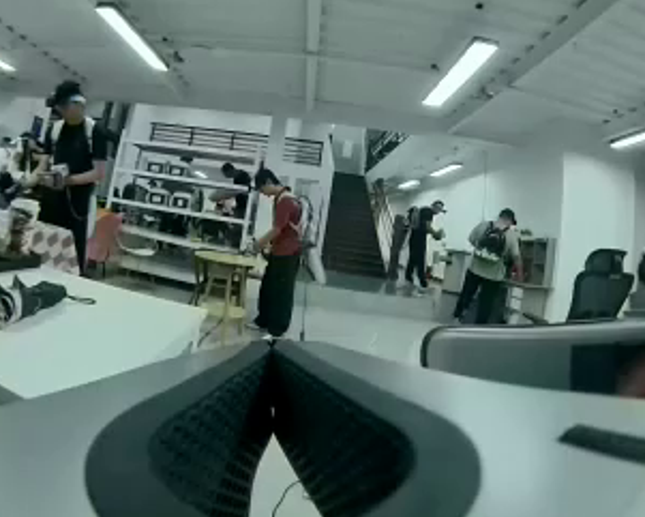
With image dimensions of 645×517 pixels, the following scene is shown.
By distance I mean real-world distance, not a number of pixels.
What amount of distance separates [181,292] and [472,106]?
4.201 meters

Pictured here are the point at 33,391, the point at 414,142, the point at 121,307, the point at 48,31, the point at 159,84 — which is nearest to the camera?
the point at 33,391

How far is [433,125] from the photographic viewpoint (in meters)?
4.309

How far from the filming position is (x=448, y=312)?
4.755 m

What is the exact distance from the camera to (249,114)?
430.0 centimetres

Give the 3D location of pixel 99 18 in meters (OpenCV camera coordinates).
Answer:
(-2.239, -2.388, 2.204)

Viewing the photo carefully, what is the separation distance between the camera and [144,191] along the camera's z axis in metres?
3.841

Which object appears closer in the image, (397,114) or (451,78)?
(451,78)

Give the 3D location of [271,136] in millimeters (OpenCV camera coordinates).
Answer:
(-685, -1676, 4198)

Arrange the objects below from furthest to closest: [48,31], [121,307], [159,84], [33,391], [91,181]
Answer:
1. [159,84]
2. [48,31]
3. [91,181]
4. [121,307]
5. [33,391]

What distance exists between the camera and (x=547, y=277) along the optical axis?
3851 mm

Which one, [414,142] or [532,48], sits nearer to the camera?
[532,48]

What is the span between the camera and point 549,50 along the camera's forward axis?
7.047 ft

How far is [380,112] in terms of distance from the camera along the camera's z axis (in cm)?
423.5

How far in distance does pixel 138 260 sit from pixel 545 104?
17.452 ft

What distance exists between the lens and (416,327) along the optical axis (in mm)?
4058

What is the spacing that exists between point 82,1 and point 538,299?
615.5cm

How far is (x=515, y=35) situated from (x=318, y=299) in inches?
144.82

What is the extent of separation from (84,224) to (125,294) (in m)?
1.295

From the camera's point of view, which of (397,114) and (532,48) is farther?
(397,114)

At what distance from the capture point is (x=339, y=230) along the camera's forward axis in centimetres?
478.5

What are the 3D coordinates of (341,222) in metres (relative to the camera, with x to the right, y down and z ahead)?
(0.290, -0.528, 4.801)

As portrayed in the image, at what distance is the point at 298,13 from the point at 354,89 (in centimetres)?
152.1
